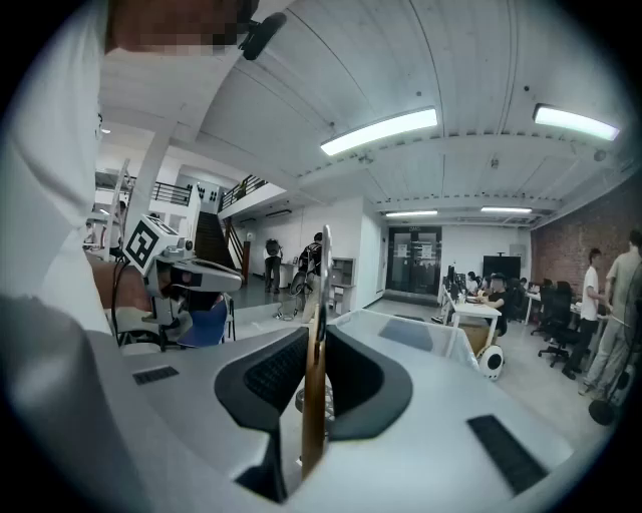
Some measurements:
Let me know the depth of the surface at (233, 182). No need to be exact. 7.4 metres
Between the surface at (391, 194) and the surface at (377, 206), which is nearer the lens? The surface at (391, 194)
For the log: distance between the surface at (446, 346) and the surface at (233, 182)? No need to be exact. 10.0 metres
How far does the camera sit from the surface at (446, 346)? No need to be exact. 0.6 metres
what depth is the surface at (440, 343) at
No need to be exact. 0.6 metres
Quick one: depth of the surface at (362, 274)? No need to be exact. 3.5 metres
